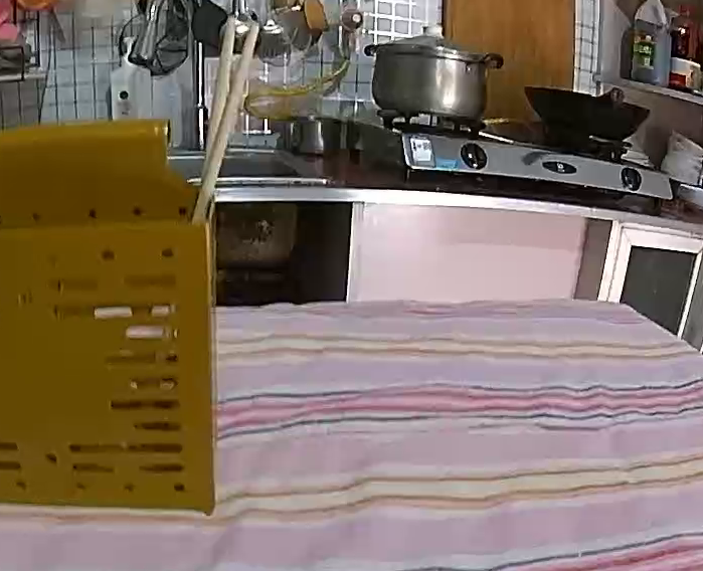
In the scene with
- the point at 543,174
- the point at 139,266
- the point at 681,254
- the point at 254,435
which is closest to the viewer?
the point at 139,266

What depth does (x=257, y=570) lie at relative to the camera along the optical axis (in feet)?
0.723

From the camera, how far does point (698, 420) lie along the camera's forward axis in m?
0.367

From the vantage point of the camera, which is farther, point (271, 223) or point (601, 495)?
point (271, 223)

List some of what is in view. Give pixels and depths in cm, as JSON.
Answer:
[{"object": "desk", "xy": [529, 453], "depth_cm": 31.9}, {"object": "holder", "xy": [46, 353], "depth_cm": 22.4}]

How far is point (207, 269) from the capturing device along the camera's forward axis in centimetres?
22.8

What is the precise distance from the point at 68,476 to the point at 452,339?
0.925 feet

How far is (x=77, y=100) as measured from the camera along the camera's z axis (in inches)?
53.83

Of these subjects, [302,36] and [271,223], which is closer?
[271,223]

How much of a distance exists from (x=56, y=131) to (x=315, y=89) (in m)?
1.305

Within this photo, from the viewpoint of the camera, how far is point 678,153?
5.706 ft

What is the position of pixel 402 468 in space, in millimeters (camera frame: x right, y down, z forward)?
(27, 89, 295)

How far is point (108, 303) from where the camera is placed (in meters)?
0.224

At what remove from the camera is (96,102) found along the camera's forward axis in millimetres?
1382

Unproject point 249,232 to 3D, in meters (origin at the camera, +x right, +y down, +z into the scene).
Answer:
(-0.181, -0.097, 1.114)

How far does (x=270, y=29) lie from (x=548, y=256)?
81.1 centimetres

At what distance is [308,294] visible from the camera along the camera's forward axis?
1229 mm

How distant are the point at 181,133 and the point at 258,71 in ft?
0.796
